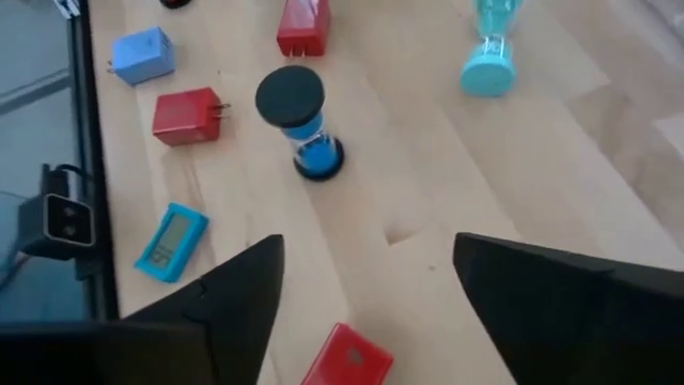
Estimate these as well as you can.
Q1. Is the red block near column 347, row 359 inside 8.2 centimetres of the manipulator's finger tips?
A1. no

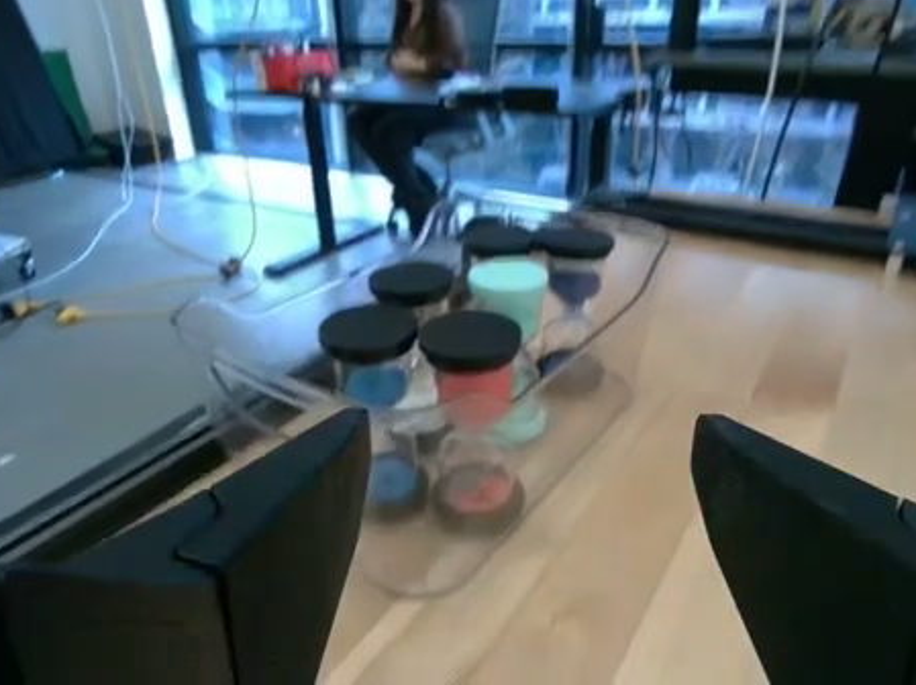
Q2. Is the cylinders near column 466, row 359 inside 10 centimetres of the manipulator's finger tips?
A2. no

